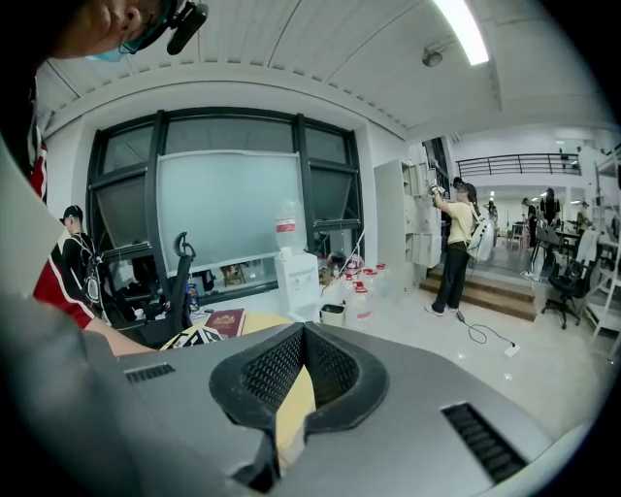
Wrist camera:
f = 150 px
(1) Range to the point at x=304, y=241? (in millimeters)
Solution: 1209 millimeters
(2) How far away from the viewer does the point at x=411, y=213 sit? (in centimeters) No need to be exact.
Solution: 160 centimeters
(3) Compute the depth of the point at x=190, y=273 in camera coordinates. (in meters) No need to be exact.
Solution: 1.27 meters
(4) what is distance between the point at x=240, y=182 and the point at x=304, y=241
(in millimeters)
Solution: 956 millimeters
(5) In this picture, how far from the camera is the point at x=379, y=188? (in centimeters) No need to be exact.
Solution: 178 centimeters
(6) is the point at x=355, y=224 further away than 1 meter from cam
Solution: yes
